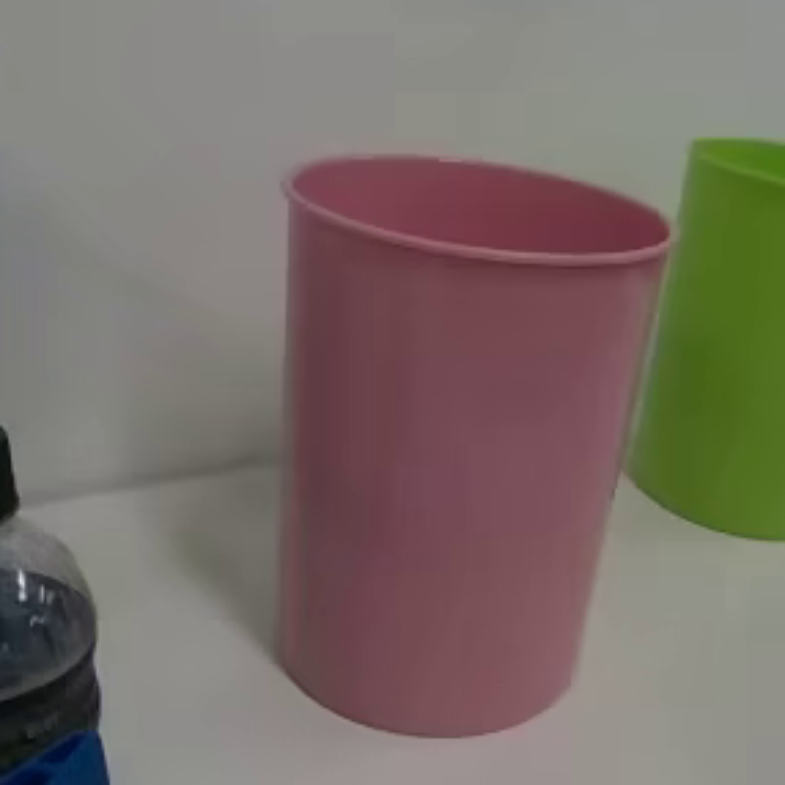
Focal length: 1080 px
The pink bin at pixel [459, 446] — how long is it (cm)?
26.8 cm

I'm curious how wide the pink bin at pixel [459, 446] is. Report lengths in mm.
139 mm

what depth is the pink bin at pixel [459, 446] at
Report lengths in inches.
16.0 in

